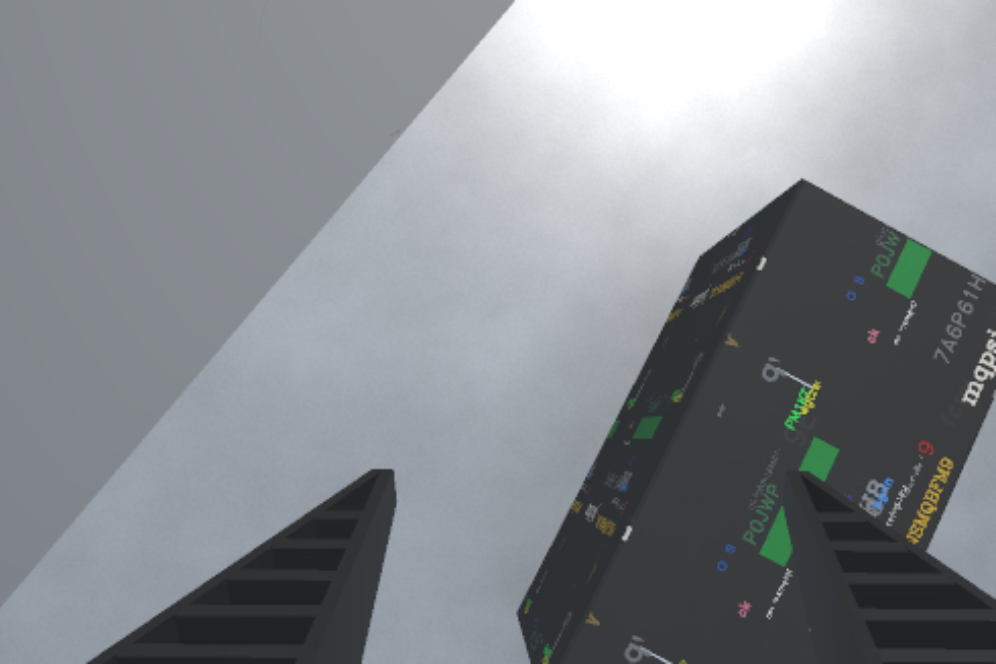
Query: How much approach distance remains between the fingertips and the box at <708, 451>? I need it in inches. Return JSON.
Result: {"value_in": 1.1}
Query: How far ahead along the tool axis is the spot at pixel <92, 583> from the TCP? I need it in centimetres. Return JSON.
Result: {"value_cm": 7.1}
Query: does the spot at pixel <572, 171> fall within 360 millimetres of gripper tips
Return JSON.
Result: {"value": true}
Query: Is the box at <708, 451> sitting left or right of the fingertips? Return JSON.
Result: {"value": "right"}
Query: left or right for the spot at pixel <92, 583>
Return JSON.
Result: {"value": "left"}
